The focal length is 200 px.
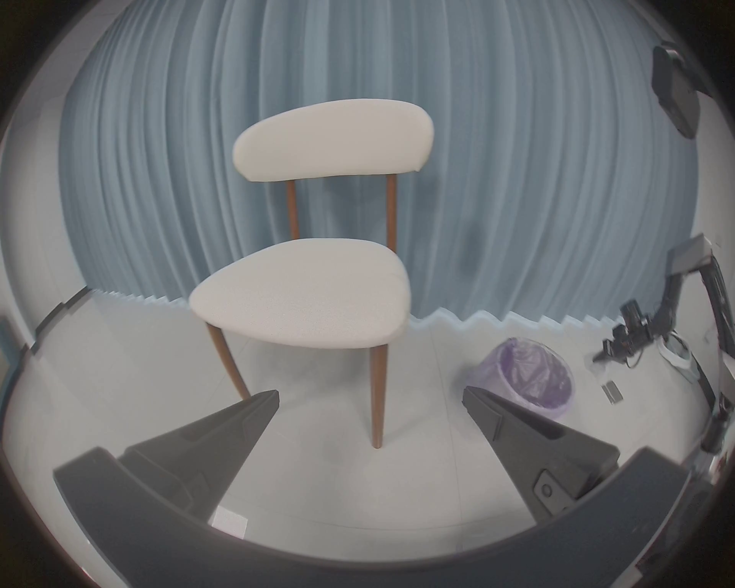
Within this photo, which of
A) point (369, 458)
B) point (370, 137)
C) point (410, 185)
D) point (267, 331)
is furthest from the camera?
point (410, 185)

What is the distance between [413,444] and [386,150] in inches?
28.38

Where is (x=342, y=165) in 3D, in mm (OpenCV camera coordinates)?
(-57, -297, 403)

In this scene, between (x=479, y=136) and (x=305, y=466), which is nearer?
(x=305, y=466)

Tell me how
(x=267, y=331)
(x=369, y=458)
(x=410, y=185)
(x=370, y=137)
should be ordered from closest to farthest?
(x=267, y=331)
(x=370, y=137)
(x=369, y=458)
(x=410, y=185)

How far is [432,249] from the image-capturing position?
0.667 m

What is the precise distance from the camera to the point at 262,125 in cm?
33.7

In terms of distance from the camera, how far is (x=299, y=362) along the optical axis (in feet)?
2.270

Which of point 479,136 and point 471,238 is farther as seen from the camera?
point 471,238

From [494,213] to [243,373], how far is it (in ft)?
3.460

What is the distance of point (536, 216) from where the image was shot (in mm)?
576

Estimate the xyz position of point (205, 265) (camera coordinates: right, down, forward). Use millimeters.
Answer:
(-796, -141, 798)

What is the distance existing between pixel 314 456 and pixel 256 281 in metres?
0.461

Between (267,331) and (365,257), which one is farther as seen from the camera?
(365,257)

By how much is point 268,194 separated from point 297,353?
0.588m

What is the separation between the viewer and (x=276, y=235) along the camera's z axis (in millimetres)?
667

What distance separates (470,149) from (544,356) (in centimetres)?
66.8

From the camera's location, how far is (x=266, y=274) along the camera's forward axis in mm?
346

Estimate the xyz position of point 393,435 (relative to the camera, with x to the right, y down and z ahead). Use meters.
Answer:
(0.072, 0.388, 0.475)

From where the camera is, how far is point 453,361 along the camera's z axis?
0.678 meters

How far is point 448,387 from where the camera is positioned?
0.591 m

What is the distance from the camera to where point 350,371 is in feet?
2.191

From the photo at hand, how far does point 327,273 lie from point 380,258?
0.121 metres
